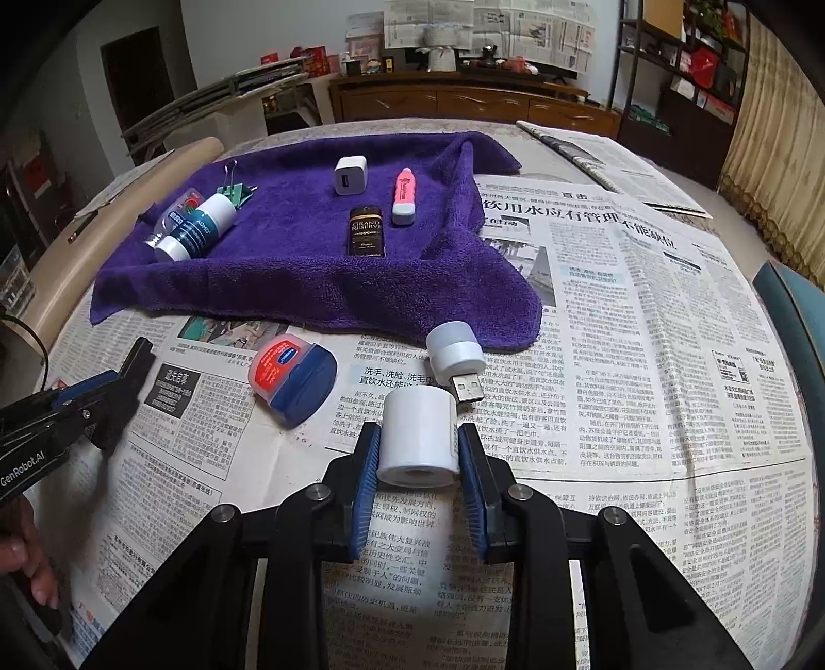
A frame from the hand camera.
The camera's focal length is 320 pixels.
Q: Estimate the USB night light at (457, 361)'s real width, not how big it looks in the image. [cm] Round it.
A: 2cm
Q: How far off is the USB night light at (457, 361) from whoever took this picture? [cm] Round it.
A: 13cm
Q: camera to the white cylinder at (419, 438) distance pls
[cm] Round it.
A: 10cm
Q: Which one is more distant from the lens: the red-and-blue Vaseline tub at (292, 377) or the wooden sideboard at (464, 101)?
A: the wooden sideboard
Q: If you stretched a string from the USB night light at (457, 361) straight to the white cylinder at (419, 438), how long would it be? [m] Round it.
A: 0.04m
